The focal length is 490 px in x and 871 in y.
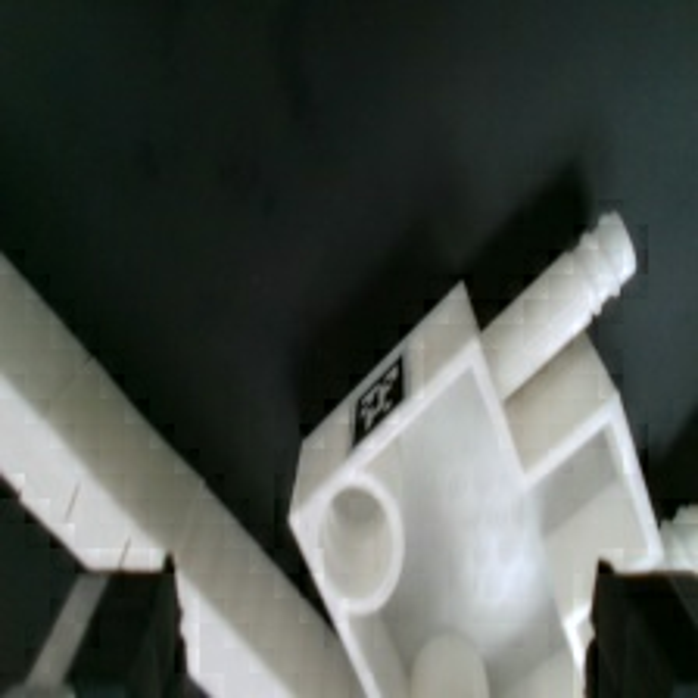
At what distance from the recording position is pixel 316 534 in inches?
6.56

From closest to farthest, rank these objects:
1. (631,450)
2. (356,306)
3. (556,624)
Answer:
(631,450) → (356,306) → (556,624)

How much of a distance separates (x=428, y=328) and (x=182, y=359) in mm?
93

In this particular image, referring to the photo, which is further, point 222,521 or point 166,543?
point 222,521

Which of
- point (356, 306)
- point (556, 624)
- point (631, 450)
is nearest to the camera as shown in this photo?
point (631, 450)

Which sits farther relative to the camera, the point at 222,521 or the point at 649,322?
the point at 222,521

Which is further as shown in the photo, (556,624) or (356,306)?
(556,624)

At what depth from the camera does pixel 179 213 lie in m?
0.175

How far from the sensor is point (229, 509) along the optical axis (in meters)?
0.200

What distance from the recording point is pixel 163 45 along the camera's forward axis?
16.3 cm

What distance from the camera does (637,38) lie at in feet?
0.502

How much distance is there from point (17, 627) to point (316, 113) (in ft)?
0.621

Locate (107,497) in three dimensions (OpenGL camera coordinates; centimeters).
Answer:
(-8.2, -2.9, -16.5)

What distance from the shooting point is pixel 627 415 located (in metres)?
0.180

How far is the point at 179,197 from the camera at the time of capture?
17.4cm

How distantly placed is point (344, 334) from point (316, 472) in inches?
1.20

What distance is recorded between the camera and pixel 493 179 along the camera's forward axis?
165mm

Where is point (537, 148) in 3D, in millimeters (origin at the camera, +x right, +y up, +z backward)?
(60, 36, -162)

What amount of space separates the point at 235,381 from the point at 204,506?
31 mm

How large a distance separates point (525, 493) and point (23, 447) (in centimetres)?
17.6

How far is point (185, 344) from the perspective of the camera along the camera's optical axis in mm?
186

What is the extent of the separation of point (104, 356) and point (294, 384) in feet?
0.240

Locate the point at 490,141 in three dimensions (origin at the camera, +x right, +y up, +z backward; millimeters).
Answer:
(45, 37, -162)
